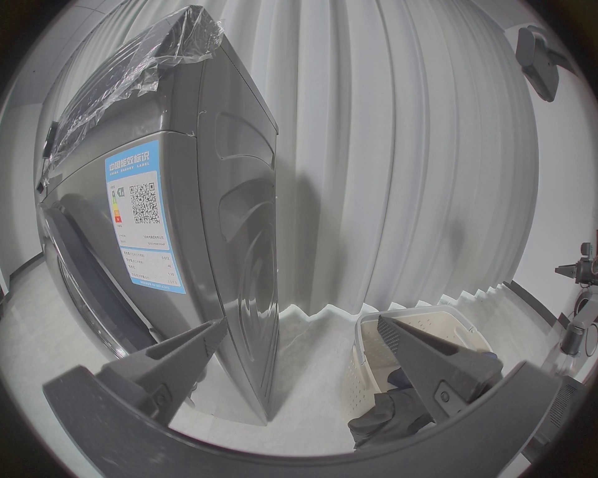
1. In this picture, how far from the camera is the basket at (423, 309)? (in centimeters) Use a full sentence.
The z-distance from the camera to the basket at (423, 309) is 40.7 cm.
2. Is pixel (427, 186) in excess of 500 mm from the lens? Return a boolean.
true
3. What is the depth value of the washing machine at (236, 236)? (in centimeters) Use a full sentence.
In this image, the depth of the washing machine at (236, 236) is roughly 18.4 cm.
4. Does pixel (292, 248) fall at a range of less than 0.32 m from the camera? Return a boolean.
false
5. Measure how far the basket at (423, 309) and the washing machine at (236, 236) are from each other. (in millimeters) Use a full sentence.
The actual distance between the basket at (423, 309) and the washing machine at (236, 236) is close to 563 mm.
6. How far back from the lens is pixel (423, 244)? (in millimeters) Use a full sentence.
From where the picture was taken, pixel (423, 244) is about 697 mm away.
